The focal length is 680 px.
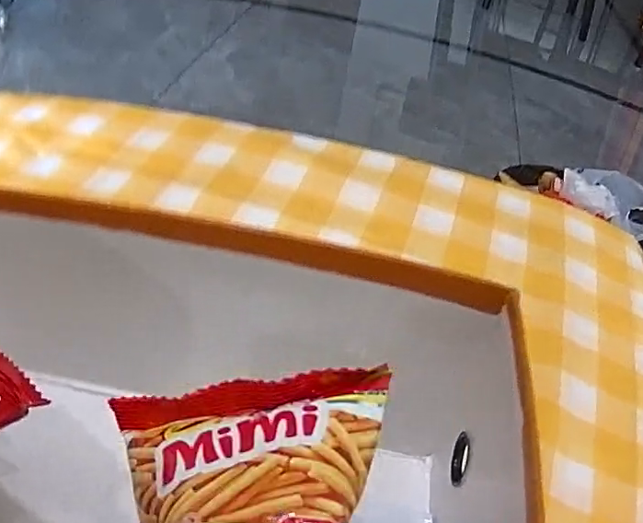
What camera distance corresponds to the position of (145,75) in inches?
61.91

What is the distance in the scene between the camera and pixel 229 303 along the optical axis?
27.7 centimetres

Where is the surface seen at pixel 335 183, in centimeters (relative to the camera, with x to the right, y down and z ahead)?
(1.0, -5.7, 50.5)

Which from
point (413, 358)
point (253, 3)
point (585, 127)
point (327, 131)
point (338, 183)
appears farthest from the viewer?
point (253, 3)

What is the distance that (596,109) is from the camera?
1.943 meters

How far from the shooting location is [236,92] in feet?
5.129

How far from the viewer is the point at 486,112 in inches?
67.62

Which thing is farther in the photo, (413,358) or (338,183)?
(338,183)

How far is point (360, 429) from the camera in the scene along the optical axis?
151 millimetres

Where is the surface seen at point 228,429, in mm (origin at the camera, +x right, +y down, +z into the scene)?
(-21, 38, 153)

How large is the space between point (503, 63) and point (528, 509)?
2056 mm

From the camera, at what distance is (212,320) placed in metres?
0.284

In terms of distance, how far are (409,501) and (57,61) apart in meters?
1.601

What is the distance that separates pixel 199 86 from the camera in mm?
1563

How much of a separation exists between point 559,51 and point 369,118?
1.128 m

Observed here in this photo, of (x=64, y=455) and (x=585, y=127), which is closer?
(x=64, y=455)

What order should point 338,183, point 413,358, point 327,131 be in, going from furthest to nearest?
point 327,131, point 338,183, point 413,358

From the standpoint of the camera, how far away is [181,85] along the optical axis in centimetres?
155.0

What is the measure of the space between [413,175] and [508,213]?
7.8cm

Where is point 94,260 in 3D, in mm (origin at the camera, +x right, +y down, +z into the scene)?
(-91, -3, 270)

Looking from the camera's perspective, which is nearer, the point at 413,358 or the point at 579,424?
the point at 413,358

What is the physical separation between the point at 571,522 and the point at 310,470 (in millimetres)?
226

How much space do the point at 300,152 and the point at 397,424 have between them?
0.279 m
